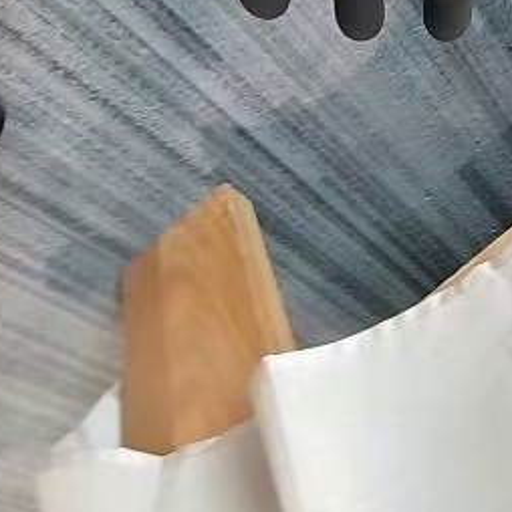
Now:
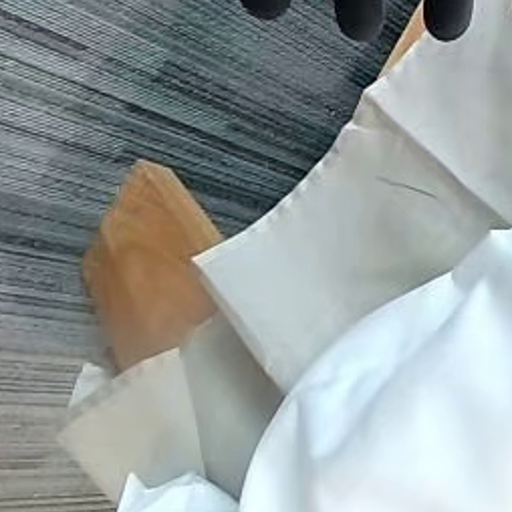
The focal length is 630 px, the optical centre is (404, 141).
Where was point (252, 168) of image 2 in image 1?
[329, 227]
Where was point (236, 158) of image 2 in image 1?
[318, 212]
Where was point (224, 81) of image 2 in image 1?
[338, 134]
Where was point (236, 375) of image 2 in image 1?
[253, 502]
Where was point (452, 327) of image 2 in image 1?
out of view
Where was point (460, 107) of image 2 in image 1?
out of view
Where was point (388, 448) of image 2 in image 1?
out of view
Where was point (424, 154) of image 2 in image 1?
out of view
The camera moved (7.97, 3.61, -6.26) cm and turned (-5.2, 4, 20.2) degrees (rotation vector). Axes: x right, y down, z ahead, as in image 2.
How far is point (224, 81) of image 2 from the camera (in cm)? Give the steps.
In image 1: (338, 134)
Lens distortion: small
Without the rotation = (338, 134) rotated by (5.2, -4, -20.2) degrees = (285, 109)
Parallax in x = 285 − 224 = 61 px
Pixels from centre = 285 − 404 = -119 px
Depth = (focal length × move right − pixels from centre × move ahead) / parallax = (630 × 7.97 − (-119) × (-6.26)) / 61 = (5021.1 − 744.94) / 61 = 4276.16 / 61 = 70.1 cm
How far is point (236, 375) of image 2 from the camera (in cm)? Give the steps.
In image 1: (253, 502)
Lens distortion: small
Without the rotation = (253, 502) rotated by (5.2, -4, -20.2) degrees = (336, 470)
Parallax in x = 336 − 236 = 100 px
Pixels from centre = 336 − 404 = -68 px
Depth = (focal length × move right − pixels from centre × move ahead) / parallax = (630 × 7.97 − (-68) × (-6.26)) / 100 = (5021.1 − 425.68) / 100 = 4595.42 / 100 = 46.0 cm
